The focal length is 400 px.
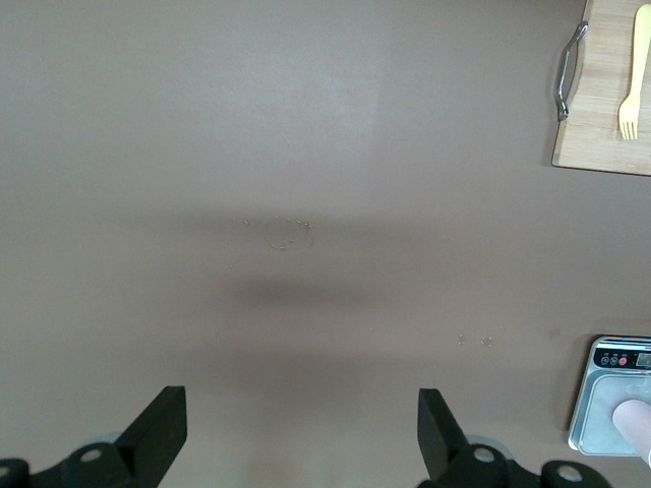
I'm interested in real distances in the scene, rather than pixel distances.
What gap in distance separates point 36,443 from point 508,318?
75.0 cm

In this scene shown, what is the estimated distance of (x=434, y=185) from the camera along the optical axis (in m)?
0.539

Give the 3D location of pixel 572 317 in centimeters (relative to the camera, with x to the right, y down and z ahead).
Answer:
(37.4, 10.6, 60.0)

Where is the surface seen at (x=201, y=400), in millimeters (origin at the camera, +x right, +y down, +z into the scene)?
(-194, 232, 601)

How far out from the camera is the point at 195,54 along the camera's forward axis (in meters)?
0.483

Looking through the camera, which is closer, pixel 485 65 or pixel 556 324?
pixel 485 65

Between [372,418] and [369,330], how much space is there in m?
0.153

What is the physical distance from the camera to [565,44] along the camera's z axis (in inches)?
19.75

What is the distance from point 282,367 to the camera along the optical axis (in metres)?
0.594

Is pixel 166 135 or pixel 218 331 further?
pixel 218 331

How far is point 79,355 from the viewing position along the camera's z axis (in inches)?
22.54

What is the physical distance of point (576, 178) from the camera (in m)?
0.547

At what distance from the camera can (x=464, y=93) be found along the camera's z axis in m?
0.511

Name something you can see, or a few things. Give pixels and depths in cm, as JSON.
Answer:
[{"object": "board", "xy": [600, 122], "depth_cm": 52.0}, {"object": "scale", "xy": [600, 408], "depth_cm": 60.4}]

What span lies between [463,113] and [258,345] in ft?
1.416

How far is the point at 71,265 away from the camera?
53.9 centimetres

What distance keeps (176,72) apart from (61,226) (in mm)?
257

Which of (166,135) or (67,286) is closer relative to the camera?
(166,135)
